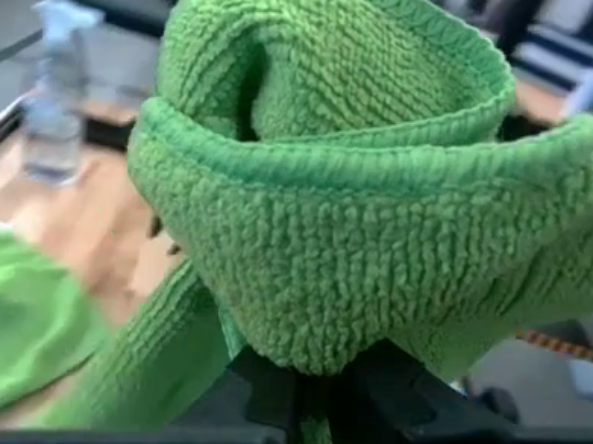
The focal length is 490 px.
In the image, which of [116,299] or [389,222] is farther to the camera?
[116,299]

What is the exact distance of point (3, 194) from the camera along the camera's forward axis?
2.181 ft

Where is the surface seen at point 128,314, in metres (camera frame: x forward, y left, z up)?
(0.572, 0.202, -0.111)

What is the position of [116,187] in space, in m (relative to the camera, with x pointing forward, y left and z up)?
(0.765, 0.287, 0.055)

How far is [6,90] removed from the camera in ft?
8.42

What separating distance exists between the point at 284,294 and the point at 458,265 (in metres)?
0.03

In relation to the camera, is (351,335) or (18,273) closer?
(351,335)

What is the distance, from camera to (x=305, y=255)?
0.259 feet

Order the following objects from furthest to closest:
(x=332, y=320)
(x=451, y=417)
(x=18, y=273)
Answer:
(x=18, y=273), (x=332, y=320), (x=451, y=417)

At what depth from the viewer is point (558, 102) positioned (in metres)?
2.76

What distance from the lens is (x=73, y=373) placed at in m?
0.48

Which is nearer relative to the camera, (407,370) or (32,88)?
(407,370)

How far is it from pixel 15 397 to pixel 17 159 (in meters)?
0.44

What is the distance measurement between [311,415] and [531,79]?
3.28m

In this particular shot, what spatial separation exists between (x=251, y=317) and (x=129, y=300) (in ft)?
1.81

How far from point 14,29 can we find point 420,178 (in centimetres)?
388.5

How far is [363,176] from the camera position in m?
0.08

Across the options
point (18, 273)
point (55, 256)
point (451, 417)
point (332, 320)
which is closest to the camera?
point (451, 417)

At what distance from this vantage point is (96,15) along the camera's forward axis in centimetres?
63.1

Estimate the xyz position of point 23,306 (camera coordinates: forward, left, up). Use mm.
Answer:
(506, 295, -91)

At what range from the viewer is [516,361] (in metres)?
2.15

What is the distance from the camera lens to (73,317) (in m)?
0.52
